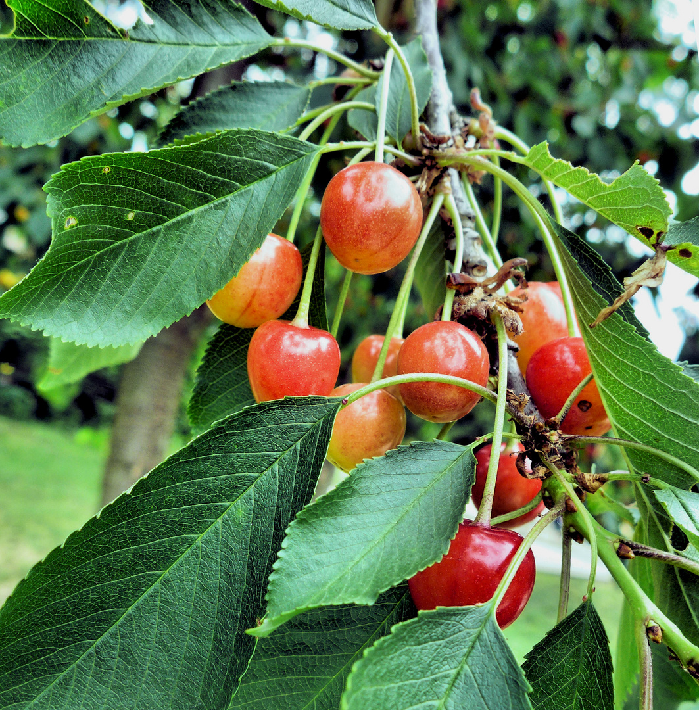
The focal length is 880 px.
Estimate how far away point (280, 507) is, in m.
0.150
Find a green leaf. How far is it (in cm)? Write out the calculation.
Location: (371, 530)
Edge pixels: (252, 630), (471, 453)
Span in pixels = √((471 - 252)² + (630 - 453)²) = 282 px
Physical span ≈ 4.4 cm
Depth = focal length × physical span / span in pixels = 880 × 4.4 / 282 = 13.7 cm
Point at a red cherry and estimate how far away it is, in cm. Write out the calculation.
Location: (476, 573)
Edge pixels: (408, 586), (534, 563)
Span in pixels = √((534 - 408)² + (586 - 563)²) = 128 px
Physical span ≈ 2.1 cm
Depth = focal length × physical span / span in pixels = 880 × 2.1 / 128 = 14.4 cm
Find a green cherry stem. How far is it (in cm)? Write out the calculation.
Location: (496, 428)
Edge pixels: (486, 524), (498, 313)
Span in pixels = √((498 - 486)² + (524 - 313)²) = 211 px
Physical span ≈ 3.7 cm
Depth = focal length × physical span / span in pixels = 880 × 3.7 / 211 = 15.4 cm
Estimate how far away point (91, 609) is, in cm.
14.3
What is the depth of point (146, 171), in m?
0.156
